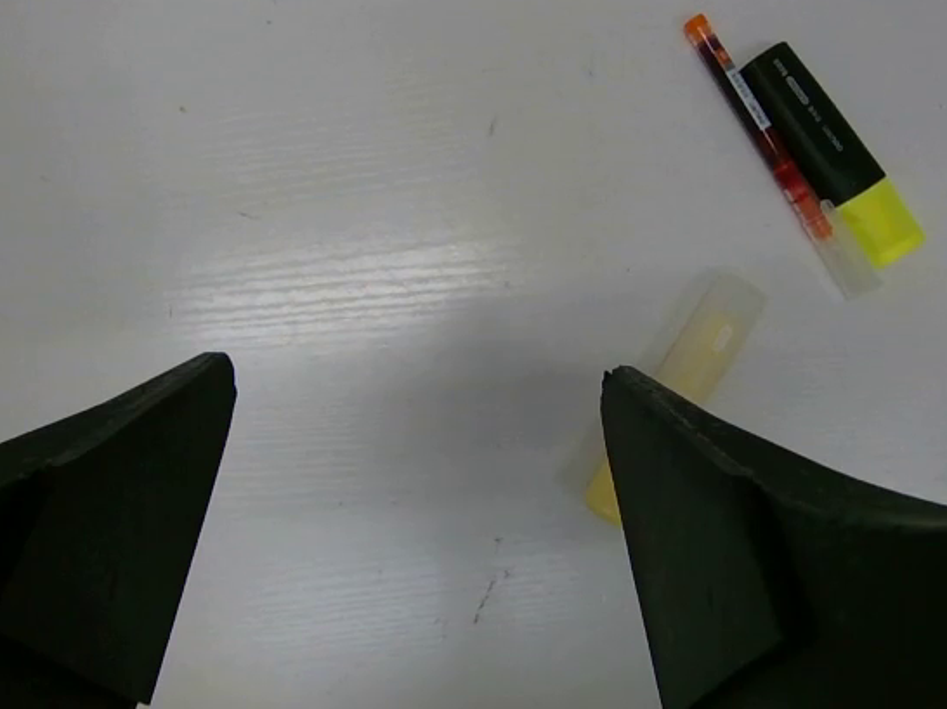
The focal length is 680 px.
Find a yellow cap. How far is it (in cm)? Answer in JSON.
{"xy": [885, 227], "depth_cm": 28.4}
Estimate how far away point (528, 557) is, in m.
0.299
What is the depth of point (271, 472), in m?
0.303
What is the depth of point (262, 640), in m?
0.302
